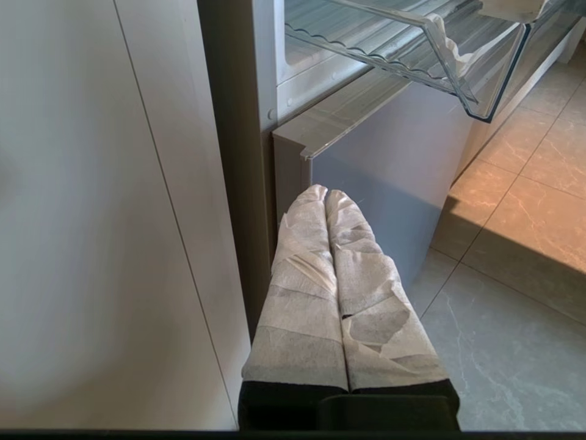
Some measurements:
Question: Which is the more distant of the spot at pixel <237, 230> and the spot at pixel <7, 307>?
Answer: the spot at pixel <237, 230>

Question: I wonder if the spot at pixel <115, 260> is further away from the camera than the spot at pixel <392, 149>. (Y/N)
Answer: N

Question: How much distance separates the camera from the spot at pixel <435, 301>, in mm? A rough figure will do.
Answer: 1211 mm

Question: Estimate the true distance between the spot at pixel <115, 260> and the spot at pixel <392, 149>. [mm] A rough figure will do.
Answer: 366 mm

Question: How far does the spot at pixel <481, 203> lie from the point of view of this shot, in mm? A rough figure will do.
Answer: 1518 mm

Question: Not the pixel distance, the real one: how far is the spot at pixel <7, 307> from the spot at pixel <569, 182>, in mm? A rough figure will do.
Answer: 1893 mm

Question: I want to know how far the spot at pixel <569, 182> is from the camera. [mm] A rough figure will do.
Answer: 1606 mm

